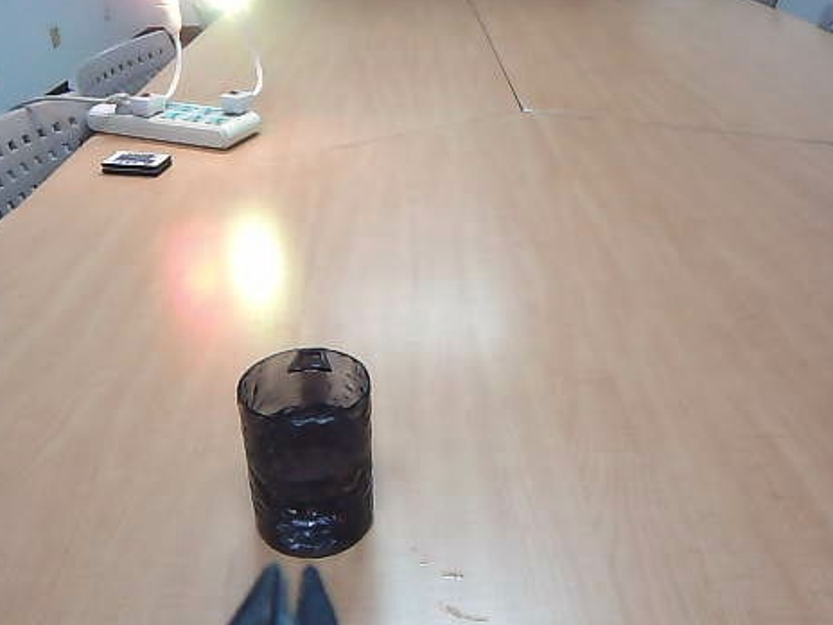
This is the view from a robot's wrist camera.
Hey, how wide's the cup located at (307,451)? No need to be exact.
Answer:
I'd put it at 7 cm.
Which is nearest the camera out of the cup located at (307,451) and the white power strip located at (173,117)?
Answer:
The cup, by the look of it.
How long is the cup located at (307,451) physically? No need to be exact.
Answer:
Around 12 cm, longest side.
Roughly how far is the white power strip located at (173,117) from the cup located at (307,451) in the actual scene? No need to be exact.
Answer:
Estimated: 92 cm.
